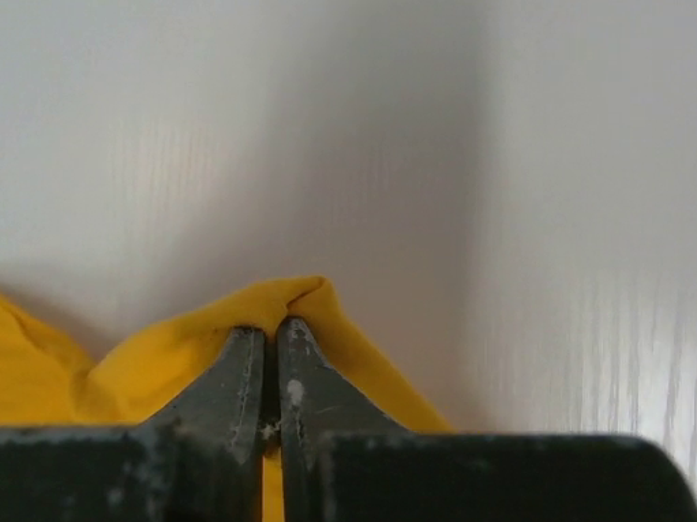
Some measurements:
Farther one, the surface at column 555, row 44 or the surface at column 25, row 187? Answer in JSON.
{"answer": "surface at column 25, row 187"}
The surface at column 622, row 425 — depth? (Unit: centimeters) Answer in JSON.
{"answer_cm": 21.6}
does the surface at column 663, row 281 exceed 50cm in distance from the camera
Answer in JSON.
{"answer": false}
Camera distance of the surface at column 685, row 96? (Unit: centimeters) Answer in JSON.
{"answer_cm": 21.5}
